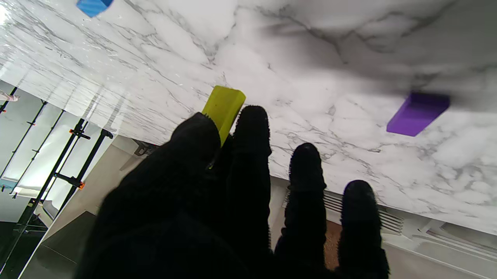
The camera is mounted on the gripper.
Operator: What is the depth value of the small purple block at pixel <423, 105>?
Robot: The camera is 12.6cm from the small purple block at pixel <423, 105>.
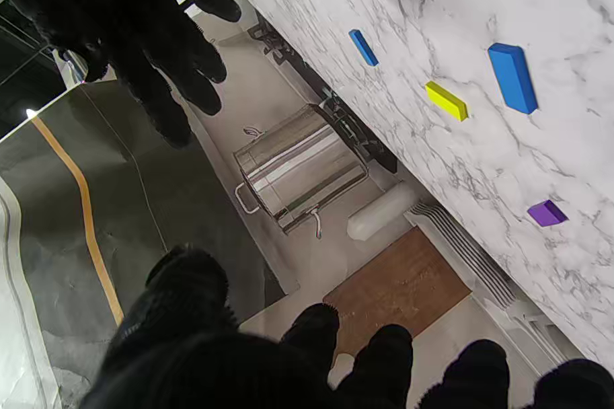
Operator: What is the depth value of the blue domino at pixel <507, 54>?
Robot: The camera is 19.7cm from the blue domino at pixel <507, 54>.
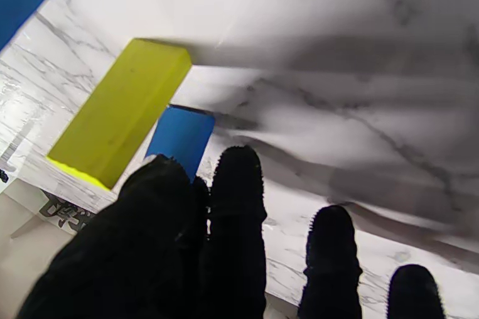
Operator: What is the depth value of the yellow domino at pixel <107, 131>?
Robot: The camera is 8.9cm from the yellow domino at pixel <107, 131>.
